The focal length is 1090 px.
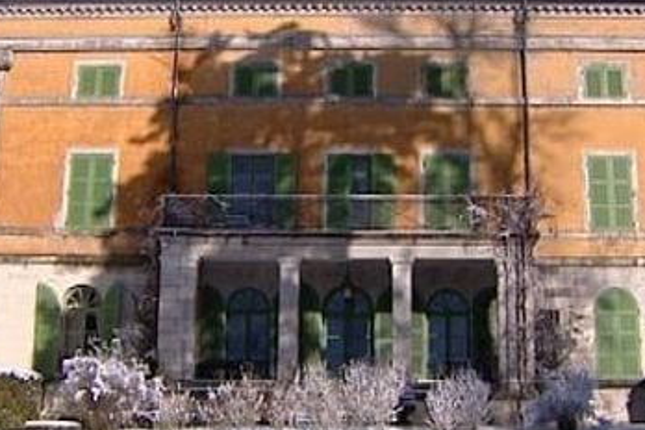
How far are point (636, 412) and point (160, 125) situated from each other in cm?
1212

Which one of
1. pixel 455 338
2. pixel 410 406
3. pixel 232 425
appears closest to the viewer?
pixel 232 425

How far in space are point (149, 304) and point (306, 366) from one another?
357 centimetres

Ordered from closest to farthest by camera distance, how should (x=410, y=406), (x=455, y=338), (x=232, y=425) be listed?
(x=232, y=425) < (x=410, y=406) < (x=455, y=338)

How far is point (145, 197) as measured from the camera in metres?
24.3

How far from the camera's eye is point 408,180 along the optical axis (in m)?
24.1

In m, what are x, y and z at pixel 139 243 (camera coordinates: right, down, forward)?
(-4.03, 0.63, 23.98)

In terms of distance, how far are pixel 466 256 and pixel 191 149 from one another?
22.4 feet

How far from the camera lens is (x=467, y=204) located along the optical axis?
23.2m

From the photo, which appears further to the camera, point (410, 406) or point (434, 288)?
point (434, 288)

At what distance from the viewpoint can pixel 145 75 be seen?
2515 centimetres

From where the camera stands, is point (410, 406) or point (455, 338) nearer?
point (410, 406)

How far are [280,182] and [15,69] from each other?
6867mm

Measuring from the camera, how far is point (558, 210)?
2398 cm

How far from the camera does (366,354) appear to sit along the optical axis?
76.4 ft

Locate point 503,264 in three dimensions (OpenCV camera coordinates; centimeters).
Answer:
(365, 99, 2195)

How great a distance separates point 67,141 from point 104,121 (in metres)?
0.96

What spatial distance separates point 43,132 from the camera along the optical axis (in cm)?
2496

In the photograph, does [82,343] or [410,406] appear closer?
[410,406]

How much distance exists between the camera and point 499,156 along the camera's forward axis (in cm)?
2427

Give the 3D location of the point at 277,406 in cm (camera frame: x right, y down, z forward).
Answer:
(-66, 277, 1567)

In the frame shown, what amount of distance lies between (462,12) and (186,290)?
9.20m

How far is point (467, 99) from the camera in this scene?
2462 cm
